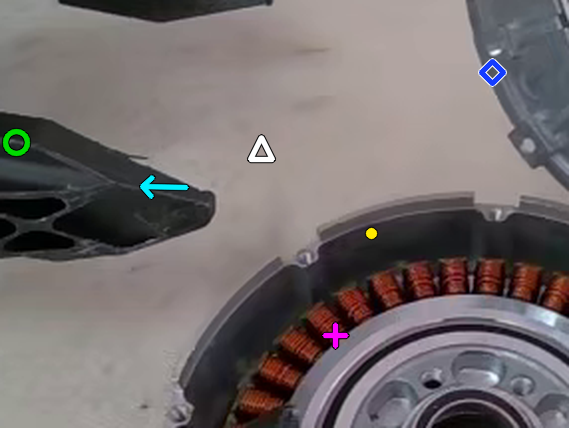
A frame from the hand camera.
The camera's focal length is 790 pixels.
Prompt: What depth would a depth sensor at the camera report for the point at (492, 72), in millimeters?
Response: 113 mm

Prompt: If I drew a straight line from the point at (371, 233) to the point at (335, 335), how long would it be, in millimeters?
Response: 23 mm

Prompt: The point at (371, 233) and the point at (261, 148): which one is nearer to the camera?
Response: the point at (371, 233)

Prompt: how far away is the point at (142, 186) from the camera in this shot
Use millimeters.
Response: 126 mm

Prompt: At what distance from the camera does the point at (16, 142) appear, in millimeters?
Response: 120 mm

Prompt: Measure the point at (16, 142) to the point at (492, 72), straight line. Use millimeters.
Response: 69 mm

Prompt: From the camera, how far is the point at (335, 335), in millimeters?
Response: 108 mm

